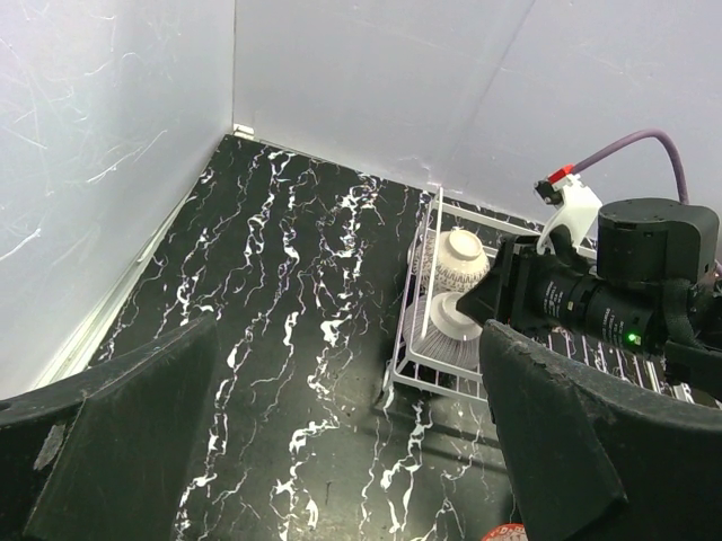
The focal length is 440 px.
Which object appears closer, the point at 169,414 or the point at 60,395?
the point at 60,395

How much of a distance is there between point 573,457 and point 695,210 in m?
0.307

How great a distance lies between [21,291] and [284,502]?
0.327 meters

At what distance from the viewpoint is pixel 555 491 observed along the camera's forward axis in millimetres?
93

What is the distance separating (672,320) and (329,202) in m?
0.529

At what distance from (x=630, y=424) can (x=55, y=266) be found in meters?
0.516

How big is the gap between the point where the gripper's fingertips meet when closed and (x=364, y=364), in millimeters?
427

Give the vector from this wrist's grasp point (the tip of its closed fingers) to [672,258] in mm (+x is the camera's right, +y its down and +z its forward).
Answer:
(223, -29, 153)

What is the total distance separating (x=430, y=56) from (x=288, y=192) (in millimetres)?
305

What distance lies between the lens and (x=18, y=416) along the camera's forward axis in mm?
67

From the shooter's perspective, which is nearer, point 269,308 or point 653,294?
point 653,294

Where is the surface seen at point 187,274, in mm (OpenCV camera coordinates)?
(-220, 1, 587)

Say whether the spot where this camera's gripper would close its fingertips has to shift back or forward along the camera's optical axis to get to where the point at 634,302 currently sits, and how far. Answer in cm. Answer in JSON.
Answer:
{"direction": "forward", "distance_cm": 17.7}

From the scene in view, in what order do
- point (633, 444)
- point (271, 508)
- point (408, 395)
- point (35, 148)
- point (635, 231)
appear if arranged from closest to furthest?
point (633, 444)
point (635, 231)
point (35, 148)
point (271, 508)
point (408, 395)

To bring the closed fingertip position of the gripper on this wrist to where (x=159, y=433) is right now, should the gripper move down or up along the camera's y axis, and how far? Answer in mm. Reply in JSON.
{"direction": "down", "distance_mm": 19}

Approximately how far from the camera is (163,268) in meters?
0.583

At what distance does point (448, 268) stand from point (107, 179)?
0.423 m

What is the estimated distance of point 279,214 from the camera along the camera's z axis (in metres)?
0.693

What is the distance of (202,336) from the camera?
0.440 feet

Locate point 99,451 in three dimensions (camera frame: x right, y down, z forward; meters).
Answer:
(-0.047, 0.033, 0.081)

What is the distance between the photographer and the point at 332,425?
0.506m

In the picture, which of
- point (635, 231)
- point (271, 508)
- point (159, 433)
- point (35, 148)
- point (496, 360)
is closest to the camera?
point (159, 433)

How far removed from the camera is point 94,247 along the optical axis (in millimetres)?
504

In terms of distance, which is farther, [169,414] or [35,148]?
[35,148]

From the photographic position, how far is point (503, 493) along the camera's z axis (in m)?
0.503

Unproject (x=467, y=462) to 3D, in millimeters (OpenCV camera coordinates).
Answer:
(135, 222, 516)

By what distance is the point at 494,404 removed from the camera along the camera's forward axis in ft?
0.432
